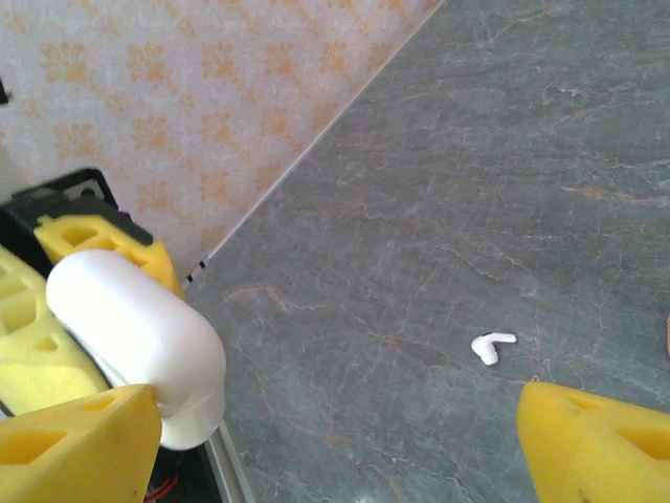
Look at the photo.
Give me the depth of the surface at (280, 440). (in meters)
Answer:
around 0.383 meters
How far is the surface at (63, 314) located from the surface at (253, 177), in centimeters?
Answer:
around 60.6 centimeters
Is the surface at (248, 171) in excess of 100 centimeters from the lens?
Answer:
no
